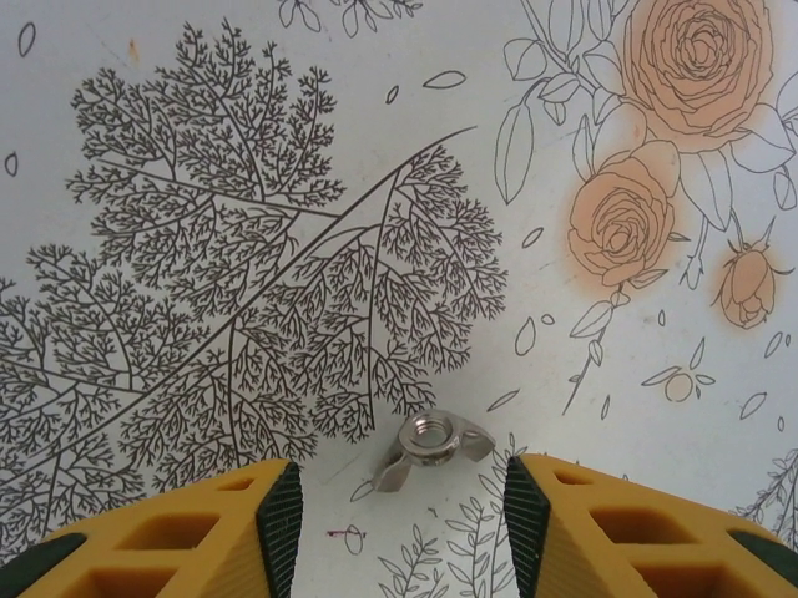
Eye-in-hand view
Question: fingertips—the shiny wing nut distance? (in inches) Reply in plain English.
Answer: 0.6 inches in a straight line.

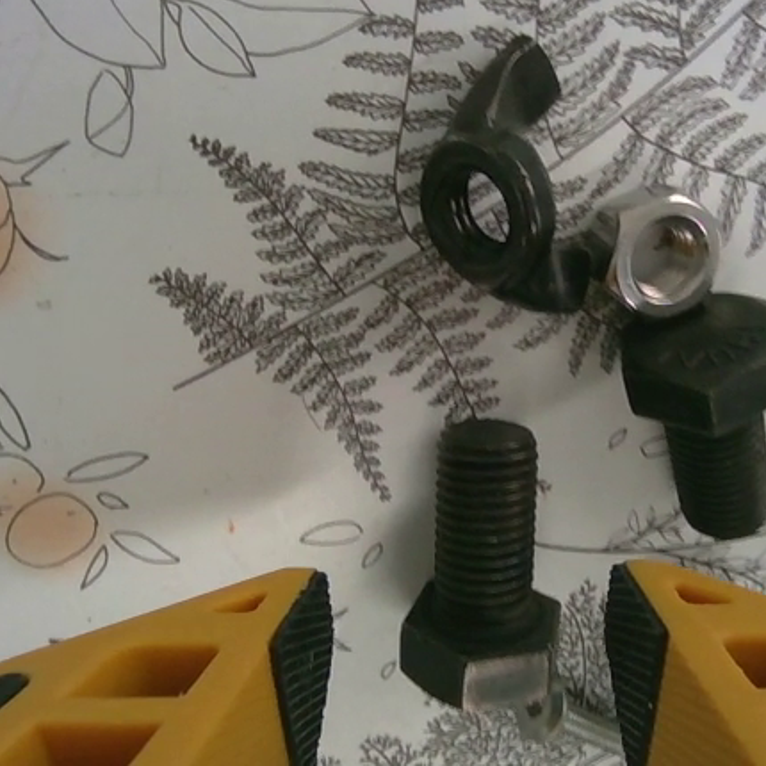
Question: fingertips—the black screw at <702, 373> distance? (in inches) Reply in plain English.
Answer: 1.8 inches in a straight line.

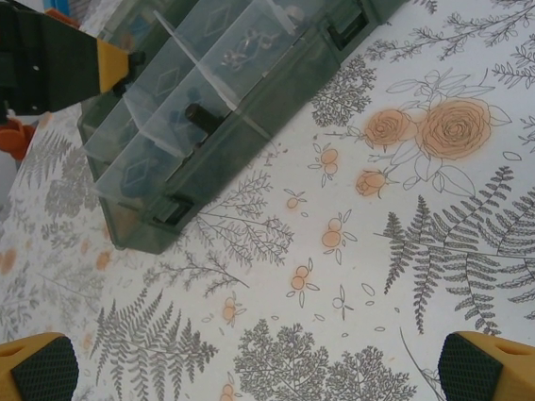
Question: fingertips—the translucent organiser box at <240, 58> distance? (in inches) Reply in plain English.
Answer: 10.5 inches in a straight line.

